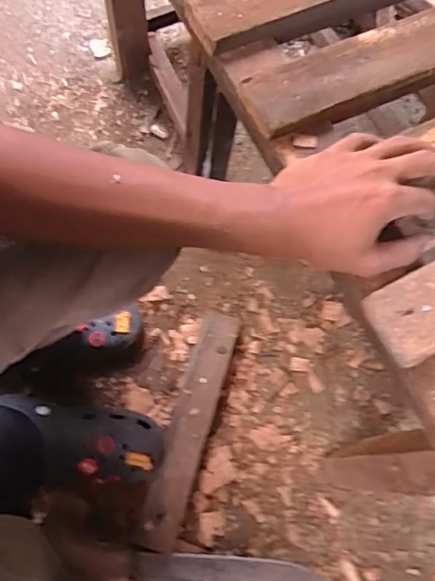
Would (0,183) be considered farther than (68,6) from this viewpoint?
No

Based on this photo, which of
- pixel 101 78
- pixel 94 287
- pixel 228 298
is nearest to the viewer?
pixel 94 287

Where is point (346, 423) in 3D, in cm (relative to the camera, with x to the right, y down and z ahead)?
(18.1, 18.3, 79.4)

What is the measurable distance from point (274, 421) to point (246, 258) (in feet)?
0.806

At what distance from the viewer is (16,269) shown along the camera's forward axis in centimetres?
42.1

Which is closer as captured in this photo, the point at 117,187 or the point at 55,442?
the point at 117,187

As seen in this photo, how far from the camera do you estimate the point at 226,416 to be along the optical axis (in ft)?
2.608

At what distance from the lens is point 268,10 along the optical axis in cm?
46.3

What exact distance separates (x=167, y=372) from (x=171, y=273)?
15.1 centimetres

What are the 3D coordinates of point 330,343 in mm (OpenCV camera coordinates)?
(169, 77, 830)

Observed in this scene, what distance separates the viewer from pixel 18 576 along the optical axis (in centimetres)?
60.2

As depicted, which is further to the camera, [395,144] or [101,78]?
[101,78]

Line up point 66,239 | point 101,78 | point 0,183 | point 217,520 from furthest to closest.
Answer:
point 101,78 → point 217,520 → point 66,239 → point 0,183

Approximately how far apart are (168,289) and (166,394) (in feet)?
0.512

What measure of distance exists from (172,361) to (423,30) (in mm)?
548

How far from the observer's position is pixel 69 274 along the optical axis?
43.3 cm

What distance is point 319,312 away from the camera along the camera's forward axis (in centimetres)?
84.0

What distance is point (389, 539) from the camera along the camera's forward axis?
0.757 meters

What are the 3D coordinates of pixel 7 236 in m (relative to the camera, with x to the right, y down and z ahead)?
(-0.141, -0.037, 0.356)

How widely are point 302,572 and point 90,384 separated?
1.203 feet

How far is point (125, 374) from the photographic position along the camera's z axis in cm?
81.0

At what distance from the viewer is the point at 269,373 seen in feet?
2.668

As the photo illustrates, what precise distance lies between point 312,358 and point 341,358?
0.044 metres
